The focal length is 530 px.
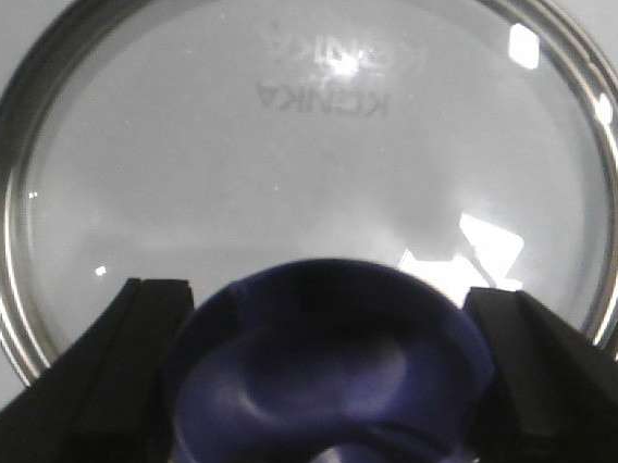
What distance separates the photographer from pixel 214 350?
0.088 meters

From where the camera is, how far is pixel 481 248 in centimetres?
15.6

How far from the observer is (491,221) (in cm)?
15.2

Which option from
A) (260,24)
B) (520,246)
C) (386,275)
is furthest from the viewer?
(520,246)

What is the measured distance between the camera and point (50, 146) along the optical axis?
0.477 ft

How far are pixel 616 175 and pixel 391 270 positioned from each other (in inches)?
3.69

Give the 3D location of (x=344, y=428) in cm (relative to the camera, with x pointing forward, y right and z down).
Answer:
(8.7, 0.6, 3.1)

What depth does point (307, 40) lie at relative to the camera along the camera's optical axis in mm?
134

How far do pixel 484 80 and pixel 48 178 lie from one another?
12.0 centimetres

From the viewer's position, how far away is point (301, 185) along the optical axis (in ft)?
0.489

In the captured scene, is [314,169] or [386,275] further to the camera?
[314,169]

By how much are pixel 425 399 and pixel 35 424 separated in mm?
57

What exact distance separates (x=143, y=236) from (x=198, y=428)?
79 mm

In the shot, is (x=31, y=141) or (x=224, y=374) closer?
(x=224, y=374)

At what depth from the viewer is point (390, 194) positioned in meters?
0.149

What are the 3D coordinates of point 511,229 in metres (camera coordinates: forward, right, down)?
(0.153, 0.059, 0.000)

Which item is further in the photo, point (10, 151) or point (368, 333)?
point (10, 151)

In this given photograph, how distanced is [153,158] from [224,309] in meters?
0.074

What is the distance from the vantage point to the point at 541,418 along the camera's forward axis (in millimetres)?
80

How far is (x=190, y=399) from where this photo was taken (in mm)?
88

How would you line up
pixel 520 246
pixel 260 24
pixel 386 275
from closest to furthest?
pixel 386 275 → pixel 260 24 → pixel 520 246

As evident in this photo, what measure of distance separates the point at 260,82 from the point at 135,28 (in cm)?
3.3

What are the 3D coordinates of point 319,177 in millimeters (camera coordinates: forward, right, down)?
(148, 3, -15)
